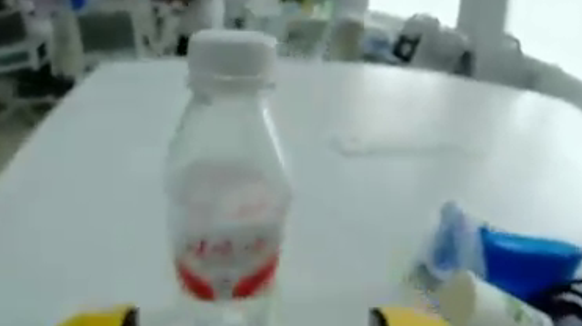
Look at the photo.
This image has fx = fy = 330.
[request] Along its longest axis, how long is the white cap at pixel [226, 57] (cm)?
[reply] 3.0 cm
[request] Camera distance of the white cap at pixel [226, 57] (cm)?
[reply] 10.6 cm
